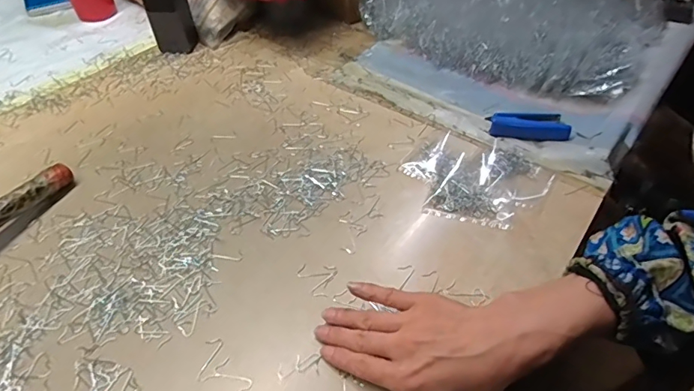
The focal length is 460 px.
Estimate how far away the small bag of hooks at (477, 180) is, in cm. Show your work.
Endpoints: (403, 161), (535, 202)
Real size ≈ 16.6 cm
Size in pixels = √((535 − 403)² + (202 − 161)²) = 138 px
Distance from the camera = focal length × real size / size in pixels = 460 × 16.6 / 138 = 55.3 cm
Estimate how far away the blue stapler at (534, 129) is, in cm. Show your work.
Endpoints: (490, 126), (571, 128)
Real size ≈ 10.9 cm
Size in pixels = √((571 − 490)² + (128 − 126)²) = 81 px
Distance from the camera = focal length × real size / size in pixels = 460 × 10.9 / 81 = 61.9 cm
